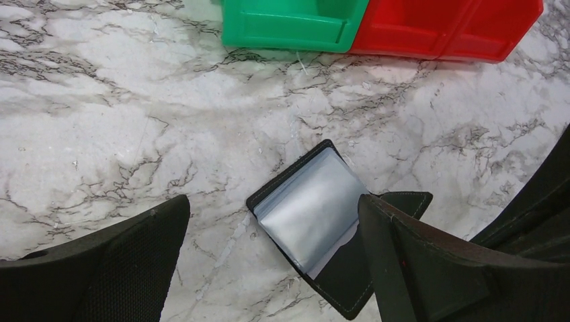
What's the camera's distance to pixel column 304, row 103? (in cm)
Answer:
28.4 centimeters
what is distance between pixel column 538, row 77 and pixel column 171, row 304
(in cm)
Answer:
59.5 centimeters
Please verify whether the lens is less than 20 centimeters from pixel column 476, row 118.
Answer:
No
